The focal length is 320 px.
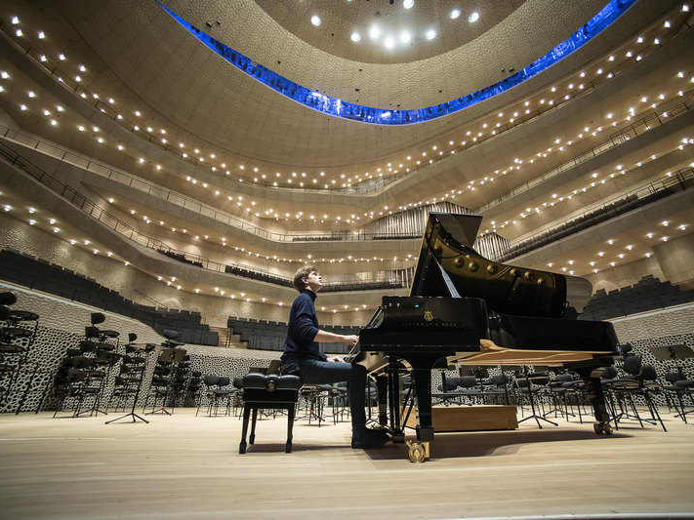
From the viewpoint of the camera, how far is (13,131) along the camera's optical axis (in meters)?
12.4

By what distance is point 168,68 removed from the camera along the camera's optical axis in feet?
45.3

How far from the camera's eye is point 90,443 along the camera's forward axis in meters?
2.76

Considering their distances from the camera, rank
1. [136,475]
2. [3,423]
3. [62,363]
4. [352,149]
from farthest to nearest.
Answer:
1. [352,149]
2. [62,363]
3. [3,423]
4. [136,475]

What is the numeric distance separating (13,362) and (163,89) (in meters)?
12.5

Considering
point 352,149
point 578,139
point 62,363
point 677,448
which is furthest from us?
point 352,149

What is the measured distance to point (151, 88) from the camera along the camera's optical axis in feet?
46.9

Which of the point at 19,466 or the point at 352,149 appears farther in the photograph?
the point at 352,149

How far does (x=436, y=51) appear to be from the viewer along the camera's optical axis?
14913 mm

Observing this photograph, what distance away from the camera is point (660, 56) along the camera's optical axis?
37.1 ft

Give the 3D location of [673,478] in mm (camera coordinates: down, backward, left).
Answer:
(938, -1317, -1405)

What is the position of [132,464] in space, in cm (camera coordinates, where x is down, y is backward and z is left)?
(116, -185, 121)

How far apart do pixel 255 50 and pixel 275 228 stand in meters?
9.54

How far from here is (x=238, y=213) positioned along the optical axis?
62.9 feet

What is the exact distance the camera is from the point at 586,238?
12.2m

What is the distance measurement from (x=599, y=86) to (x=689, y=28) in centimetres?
273

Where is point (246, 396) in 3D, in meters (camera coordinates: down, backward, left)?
(1.00, -2.36, 0.73)

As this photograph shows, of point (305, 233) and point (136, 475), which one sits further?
point (305, 233)

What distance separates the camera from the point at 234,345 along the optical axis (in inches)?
521

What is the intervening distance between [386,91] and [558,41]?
7.69 meters

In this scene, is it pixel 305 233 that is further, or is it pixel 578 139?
pixel 305 233

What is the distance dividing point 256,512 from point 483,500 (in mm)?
790

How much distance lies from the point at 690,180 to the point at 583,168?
350cm
